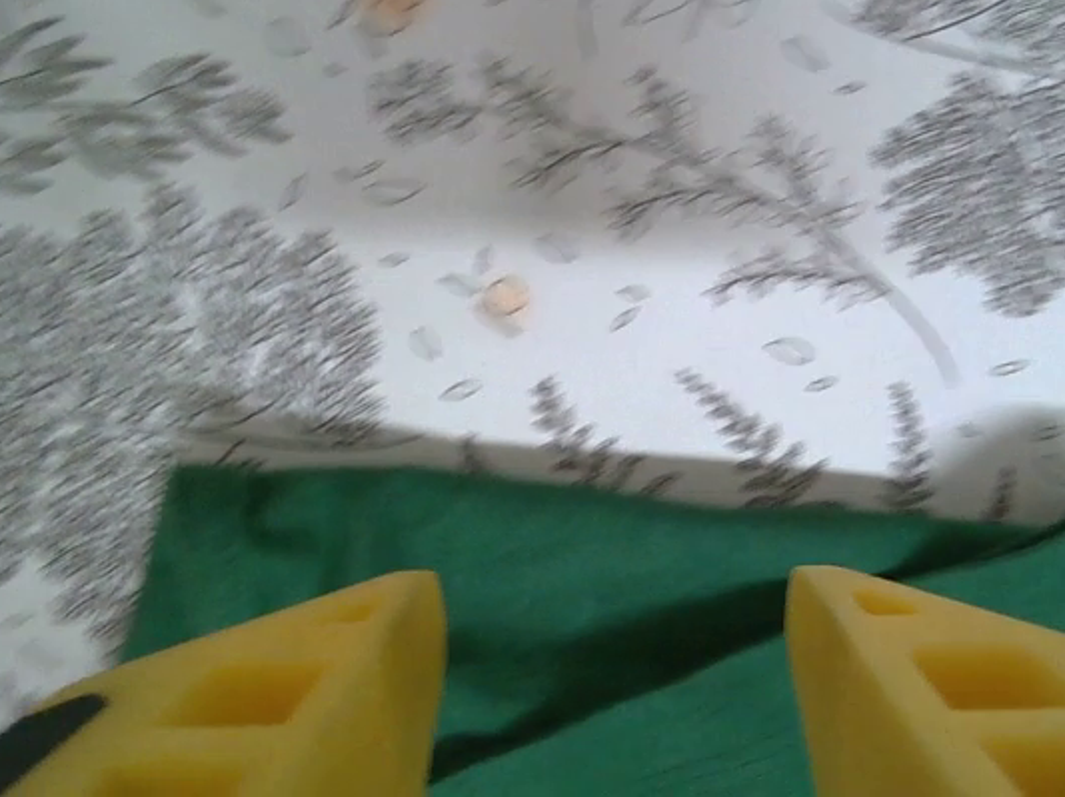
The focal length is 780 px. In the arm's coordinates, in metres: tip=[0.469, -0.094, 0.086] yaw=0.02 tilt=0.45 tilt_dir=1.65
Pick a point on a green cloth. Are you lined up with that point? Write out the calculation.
Green cloth: pixel (614, 598)
Where the gripper would land: (622, 485)
Gap right in the image ≈ -0.001 m
Gap up in the image ≈ -0.023 m
Image right, in the arm's axes = (cos(yaw), sin(yaw)) = (cos(0.02), sin(0.02)) = (1.000, 0.020)
Image up, in the arm's axes = (-sin(yaw), cos(yaw)) = (-0.020, 1.000)
Move = gap right * image right + gap up * image up = -0.001 * (1.000, 0.020) + (-0.023) * (-0.020, 1.000) = (-0.001, -0.023) m
Goal = tip + move = (0.469, -0.094) + (-0.001, -0.023) = (0.468, -0.117) m
Distance to move = sqrt((-0.001)^2 + (-0.023)^2) = 0.023 m
Lined up (within 0.02 m)? 0.023 >= 0.02, so no
